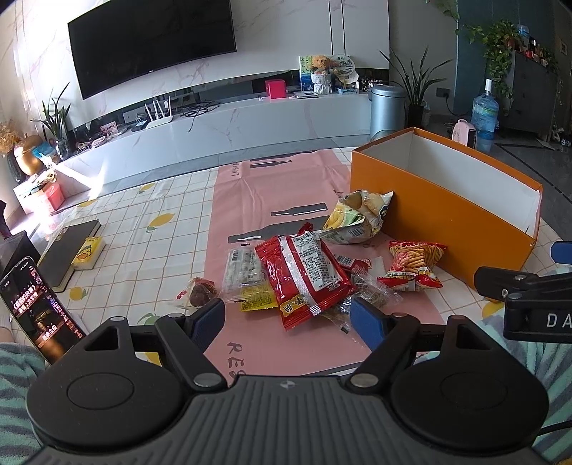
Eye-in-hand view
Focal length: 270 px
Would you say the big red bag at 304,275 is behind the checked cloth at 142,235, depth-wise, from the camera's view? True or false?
False.
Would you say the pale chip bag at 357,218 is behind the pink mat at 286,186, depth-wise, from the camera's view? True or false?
False.
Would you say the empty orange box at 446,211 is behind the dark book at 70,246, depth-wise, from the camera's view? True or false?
False.
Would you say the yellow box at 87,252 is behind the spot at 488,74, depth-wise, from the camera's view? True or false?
False.
